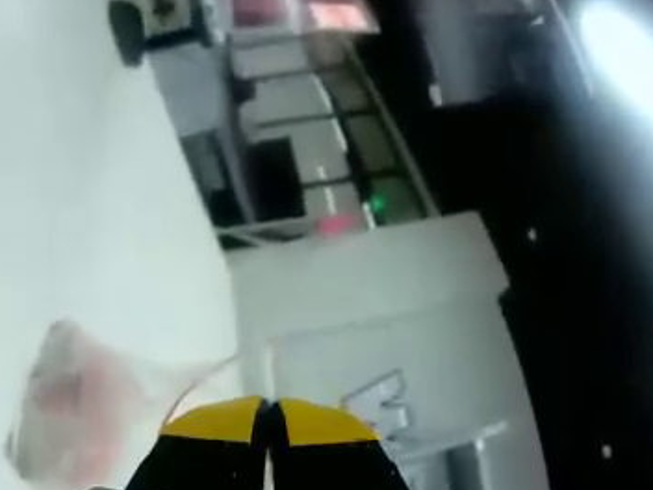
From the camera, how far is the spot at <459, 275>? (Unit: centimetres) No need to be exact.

296cm

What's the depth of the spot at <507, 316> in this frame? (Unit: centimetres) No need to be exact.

302cm

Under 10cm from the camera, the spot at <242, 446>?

yes

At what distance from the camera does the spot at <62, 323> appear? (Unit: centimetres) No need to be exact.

24cm

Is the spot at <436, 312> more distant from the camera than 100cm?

yes

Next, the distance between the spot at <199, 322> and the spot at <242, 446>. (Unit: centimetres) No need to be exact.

66cm

